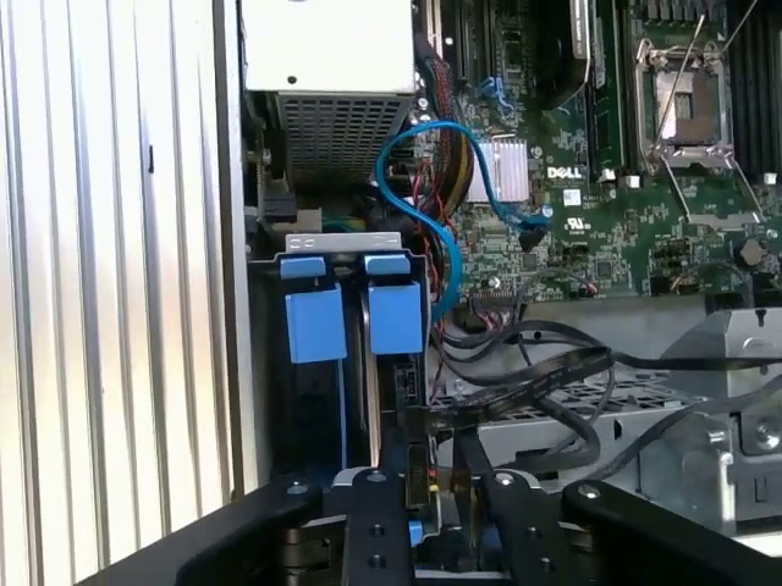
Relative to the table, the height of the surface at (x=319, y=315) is 15.1 cm.
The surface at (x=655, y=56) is 2.3 cm above the table.
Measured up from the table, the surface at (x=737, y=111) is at 2.2 cm.
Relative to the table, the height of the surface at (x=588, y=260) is 1.5 cm.
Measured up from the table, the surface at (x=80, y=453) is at 0.0 cm.
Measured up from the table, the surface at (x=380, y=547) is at 25.4 cm.
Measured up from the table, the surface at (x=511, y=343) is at 1.5 cm.
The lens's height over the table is 33.4 cm.
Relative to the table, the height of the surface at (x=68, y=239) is 0.0 cm.
